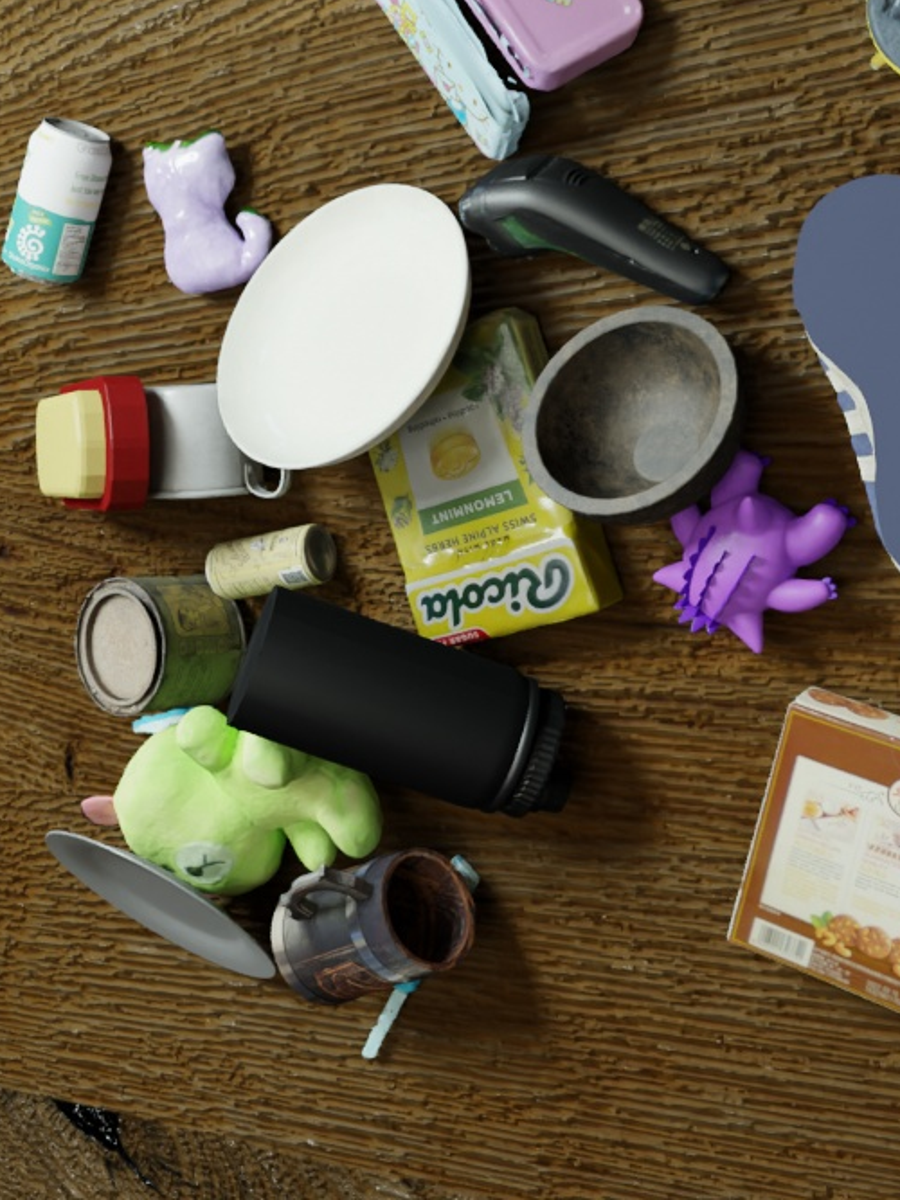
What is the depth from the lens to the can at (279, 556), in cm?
105.8
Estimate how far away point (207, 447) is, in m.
1.003
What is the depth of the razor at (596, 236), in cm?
89.8
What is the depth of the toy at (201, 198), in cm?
104.2
